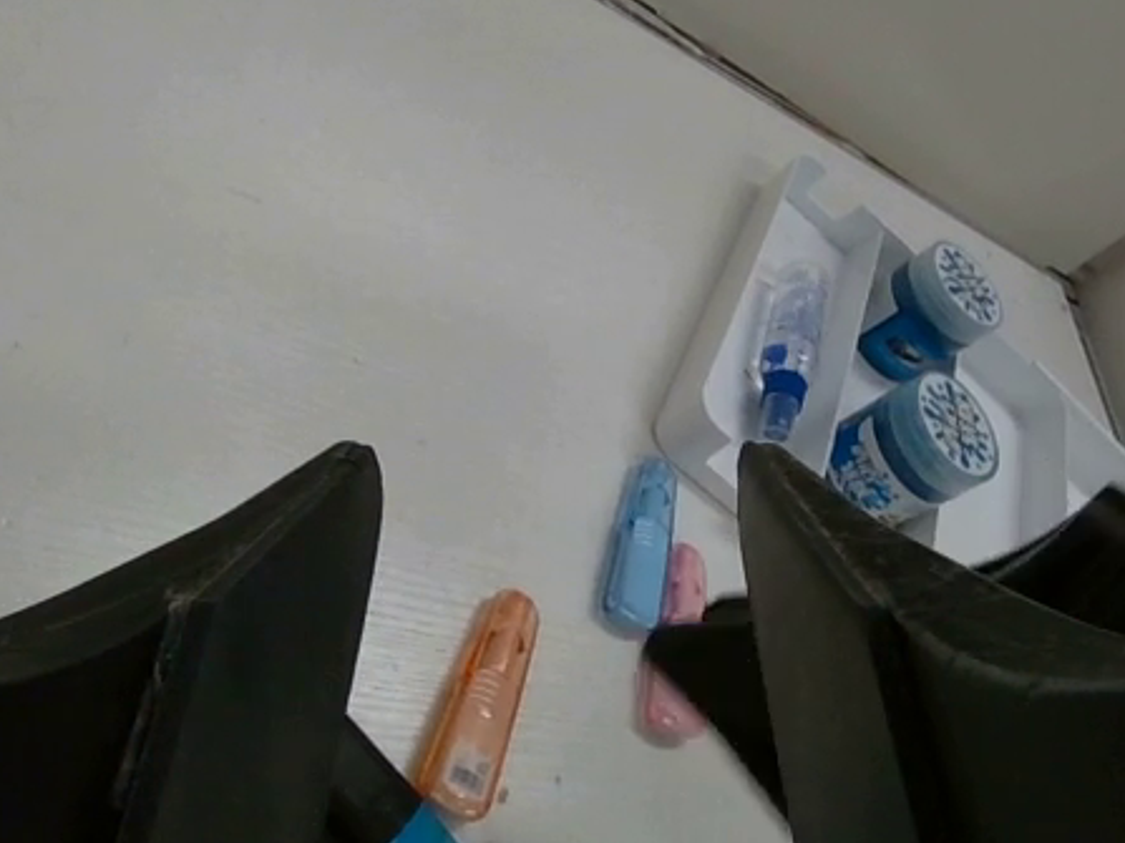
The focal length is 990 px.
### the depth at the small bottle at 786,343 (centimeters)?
about 53.3 centimeters

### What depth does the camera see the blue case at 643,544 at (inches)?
about 16.5 inches

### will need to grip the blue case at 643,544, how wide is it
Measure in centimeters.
about 2.8 centimeters

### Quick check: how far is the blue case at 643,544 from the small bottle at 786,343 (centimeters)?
about 16.5 centimeters

